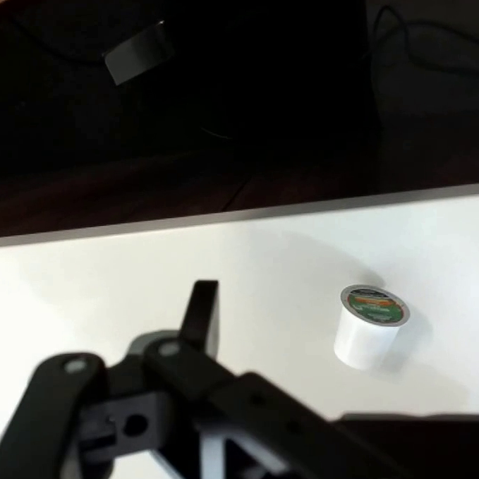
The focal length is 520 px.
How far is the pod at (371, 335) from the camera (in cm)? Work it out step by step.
Real size ≈ 6.0 cm
Edge pixels: (367, 370), (377, 288)
Apparent size = √((377 - 367)² + (370 - 288)²) = 83 px
Distance from the camera = focal length · real size / apparent size = 520 · 6.0 / 83 = 37.6 cm
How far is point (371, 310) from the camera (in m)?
0.36
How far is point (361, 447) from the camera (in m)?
0.08
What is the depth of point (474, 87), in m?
1.11
